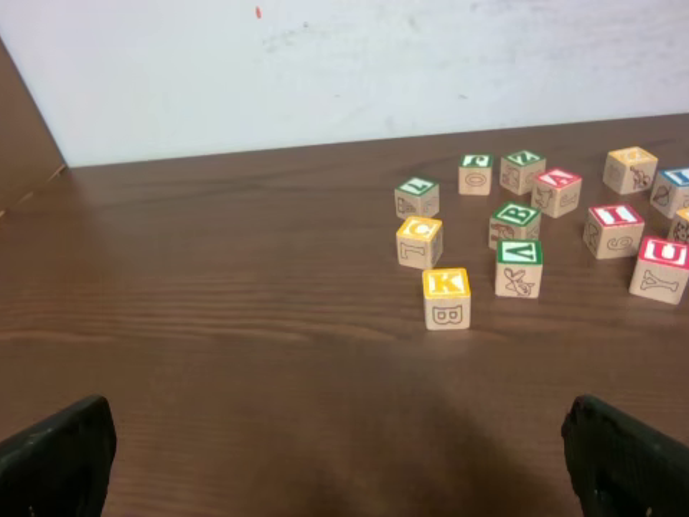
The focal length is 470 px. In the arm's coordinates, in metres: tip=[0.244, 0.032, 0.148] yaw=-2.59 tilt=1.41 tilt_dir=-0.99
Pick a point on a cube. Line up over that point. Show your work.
Cube: pixel (518, 277)
Where the gripper would land: below the picture
Gap right in the picture: about 0.111 m
Gap up in the picture: about 0.202 m
Picture right, in the arm's axes = (cos(yaw), sin(yaw)) = (cos(-2.59), sin(-2.59)) = (-0.852, -0.524)
Picture up, in the arm's axes = (-sin(yaw), cos(yaw)) = (0.524, -0.852)
Move = gap right * picture right + gap up * picture up = 0.111 * (-0.852, -0.524) + 0.202 * (0.524, -0.852) = (0.011, -0.230) m
New position = tip + move = (0.244, 0.032) + (0.011, -0.230) = (0.255, -0.198) m
Distance to move = sqrt(0.011^2 + (-0.230)^2) = 0.230 m
Lined up already (within 0.02 m)? 0.230 >= 0.02, so no
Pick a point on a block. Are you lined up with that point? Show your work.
Block: pixel (665, 256)
Where the gripper would land: below the picture
Gap right in the picture: about 0.202 m
Gap up in the picture: about 0.193 m
Picture right, in the arm's axes = (cos(yaw), sin(yaw)) = (cos(-2.59), sin(-2.59)) = (-0.852, -0.524)
Picture up, in the arm's axes = (-sin(yaw), cos(yaw)) = (0.524, -0.852)
Move = gap right * picture right + gap up * picture up = 0.202 * (-0.852, -0.524) + 0.193 * (0.524, -0.852) = (-0.071, -0.270) m
New position = tip + move = (0.244, 0.032) + (-0.071, -0.270) = (0.173, -0.238) m
Distance to move = sqrt((-0.071)^2 + (-0.270)^2) = 0.279 m
Lined up (within 0.02 m)? 0.279 >= 0.02, so no
